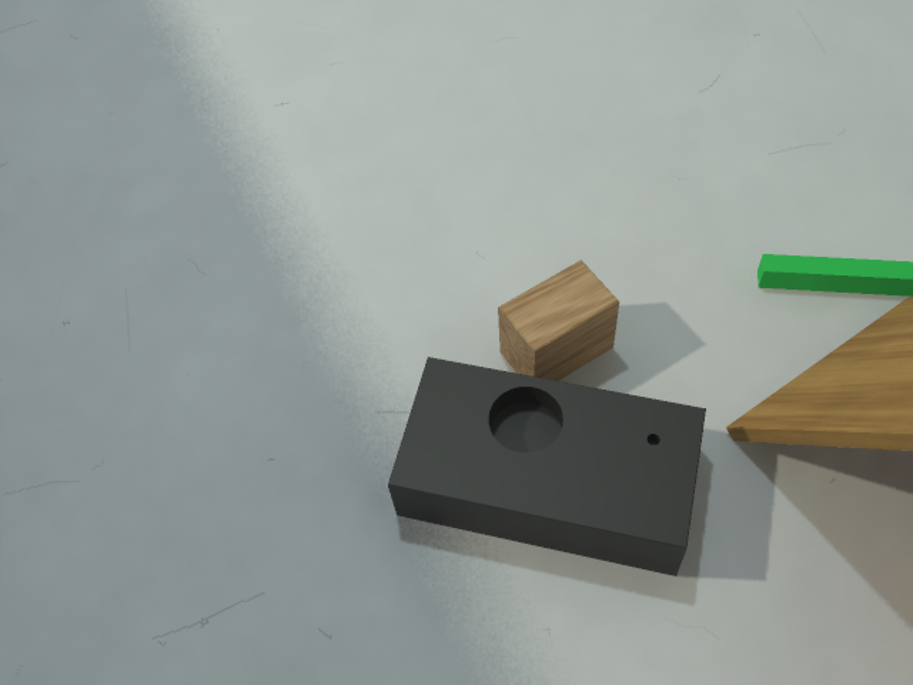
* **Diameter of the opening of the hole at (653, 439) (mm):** 5
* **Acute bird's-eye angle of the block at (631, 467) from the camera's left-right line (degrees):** 14
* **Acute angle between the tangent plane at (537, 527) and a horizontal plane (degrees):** 90
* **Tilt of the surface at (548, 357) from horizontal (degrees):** 90
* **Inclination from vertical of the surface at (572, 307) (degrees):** 90
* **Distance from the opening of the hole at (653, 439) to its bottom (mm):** 5
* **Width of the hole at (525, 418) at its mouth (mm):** 30
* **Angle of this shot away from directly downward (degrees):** 32
